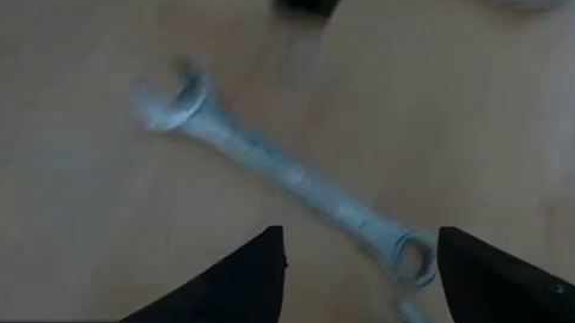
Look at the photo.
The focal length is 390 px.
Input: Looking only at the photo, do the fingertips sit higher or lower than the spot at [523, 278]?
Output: higher
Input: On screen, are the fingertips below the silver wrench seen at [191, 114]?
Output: yes
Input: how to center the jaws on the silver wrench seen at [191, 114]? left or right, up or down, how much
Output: left: 6.3 centimetres, up: 2.4 centimetres
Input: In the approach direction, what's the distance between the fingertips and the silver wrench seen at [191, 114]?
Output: ~5.9 centimetres
